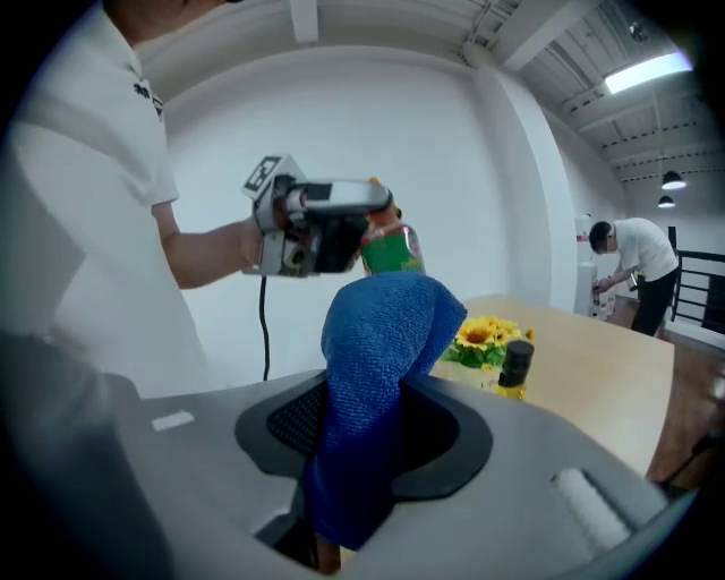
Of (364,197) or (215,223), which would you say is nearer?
(364,197)

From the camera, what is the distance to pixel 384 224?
0.471ft

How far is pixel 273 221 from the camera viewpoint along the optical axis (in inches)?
6.40

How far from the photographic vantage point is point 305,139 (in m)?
0.742

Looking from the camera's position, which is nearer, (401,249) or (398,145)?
(401,249)

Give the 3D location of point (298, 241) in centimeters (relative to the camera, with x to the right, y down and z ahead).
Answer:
(-7.6, -5.2, 18.6)

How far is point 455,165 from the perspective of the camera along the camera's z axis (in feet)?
2.807

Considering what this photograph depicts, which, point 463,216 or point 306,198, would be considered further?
point 463,216

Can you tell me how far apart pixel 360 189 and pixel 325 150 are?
3.042ft

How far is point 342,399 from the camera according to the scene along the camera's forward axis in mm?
74

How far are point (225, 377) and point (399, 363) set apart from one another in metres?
1.246

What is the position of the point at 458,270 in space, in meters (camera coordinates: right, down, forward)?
(0.562, -0.099, 0.947)

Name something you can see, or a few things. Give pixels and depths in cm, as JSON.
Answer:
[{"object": "cloth", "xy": [380, 386], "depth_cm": 7.1}, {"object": "bottle", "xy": [391, 248], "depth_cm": 13.5}]

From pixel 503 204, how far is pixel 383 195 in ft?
4.360

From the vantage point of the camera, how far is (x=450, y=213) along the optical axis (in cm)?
89.3

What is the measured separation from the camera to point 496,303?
2.725 ft

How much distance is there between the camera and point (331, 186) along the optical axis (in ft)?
0.474

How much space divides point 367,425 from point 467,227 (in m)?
1.136
